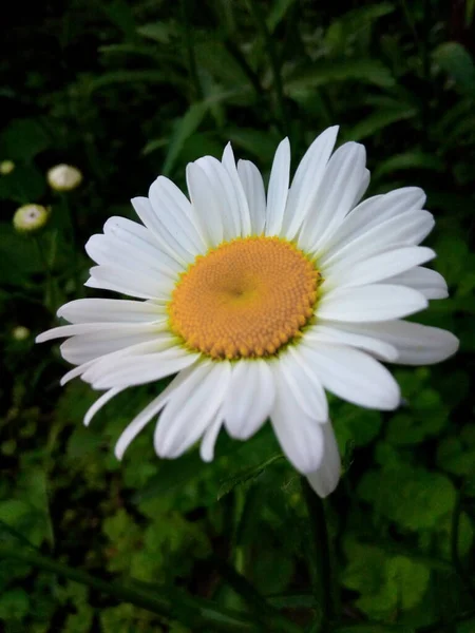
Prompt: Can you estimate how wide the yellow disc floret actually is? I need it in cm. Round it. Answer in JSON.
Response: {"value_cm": 2}

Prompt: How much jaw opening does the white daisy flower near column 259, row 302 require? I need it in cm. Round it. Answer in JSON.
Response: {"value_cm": 5}

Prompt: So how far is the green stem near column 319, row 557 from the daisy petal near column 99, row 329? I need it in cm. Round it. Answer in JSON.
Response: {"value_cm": 5}

